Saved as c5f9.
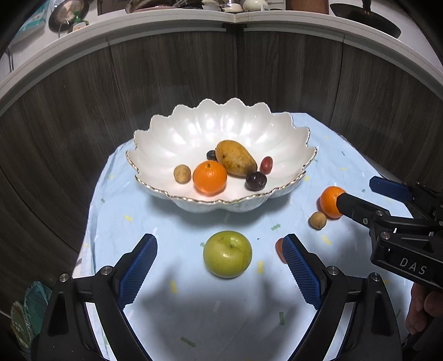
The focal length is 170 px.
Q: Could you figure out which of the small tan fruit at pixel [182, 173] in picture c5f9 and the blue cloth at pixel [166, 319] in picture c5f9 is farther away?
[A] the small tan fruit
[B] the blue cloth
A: [A] the small tan fruit
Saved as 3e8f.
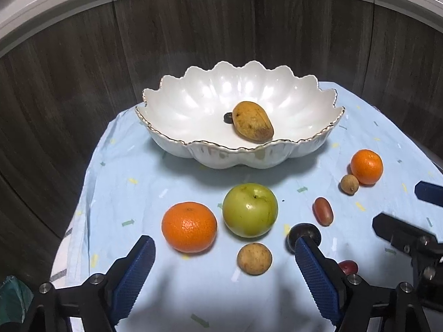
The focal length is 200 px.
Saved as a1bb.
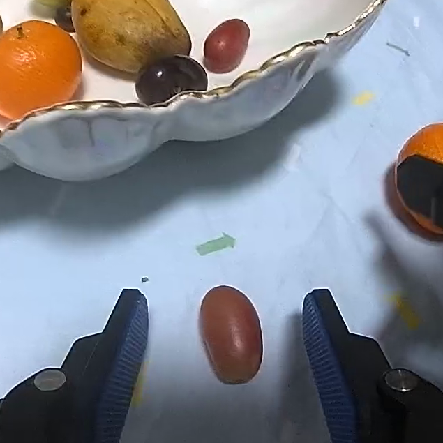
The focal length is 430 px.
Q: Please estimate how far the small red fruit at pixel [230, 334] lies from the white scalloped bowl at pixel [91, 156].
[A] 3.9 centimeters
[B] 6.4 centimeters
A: [B] 6.4 centimeters
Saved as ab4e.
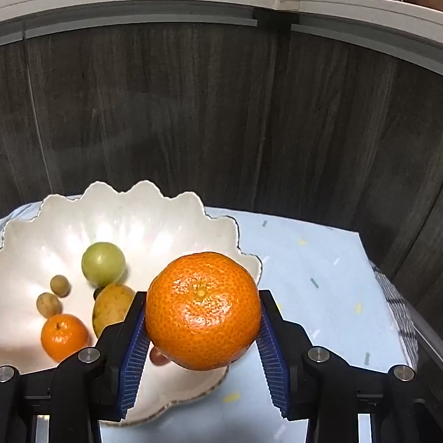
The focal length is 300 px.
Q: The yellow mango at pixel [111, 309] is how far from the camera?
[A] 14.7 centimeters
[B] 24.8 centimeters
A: [B] 24.8 centimeters
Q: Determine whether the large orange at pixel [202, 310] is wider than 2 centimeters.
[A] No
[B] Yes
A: [B] Yes
